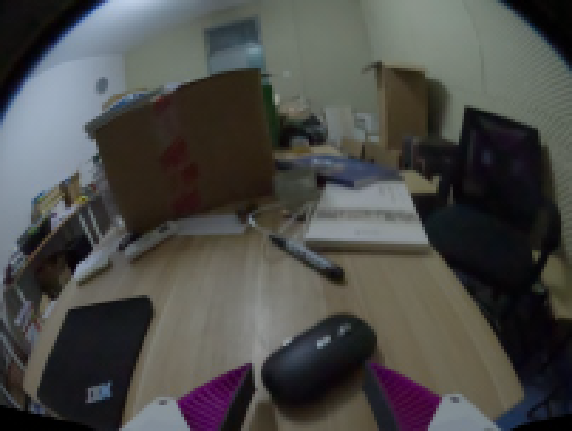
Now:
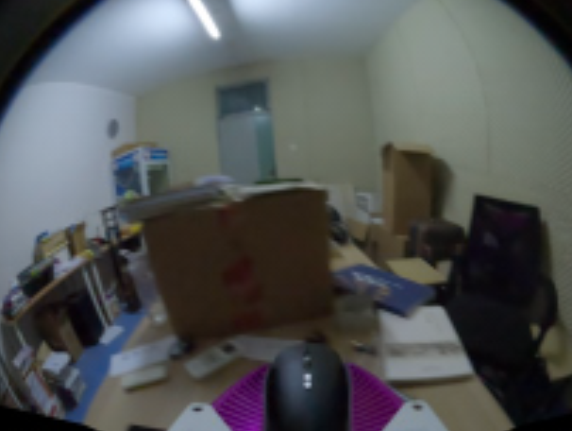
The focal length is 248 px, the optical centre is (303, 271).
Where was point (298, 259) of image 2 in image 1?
[230, 132]
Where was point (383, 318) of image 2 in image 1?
[327, 190]
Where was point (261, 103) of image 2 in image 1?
[253, 37]
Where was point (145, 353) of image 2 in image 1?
[102, 252]
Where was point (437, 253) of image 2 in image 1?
[431, 166]
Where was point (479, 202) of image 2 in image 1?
[471, 115]
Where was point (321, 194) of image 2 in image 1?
[250, 70]
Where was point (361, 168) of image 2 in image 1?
[359, 92]
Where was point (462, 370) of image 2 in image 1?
[415, 239]
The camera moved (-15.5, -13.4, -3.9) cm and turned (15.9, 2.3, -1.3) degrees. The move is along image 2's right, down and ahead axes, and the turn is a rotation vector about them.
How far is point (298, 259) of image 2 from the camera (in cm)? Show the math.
Same point in image 1: (230, 132)
Lens distortion: too large to triangulate
Depth by eye ~ 53.6 cm
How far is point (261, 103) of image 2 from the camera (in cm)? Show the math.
Same point in image 1: (253, 37)
Lens distortion: too large to triangulate
Depth by eye ~ 308.5 cm
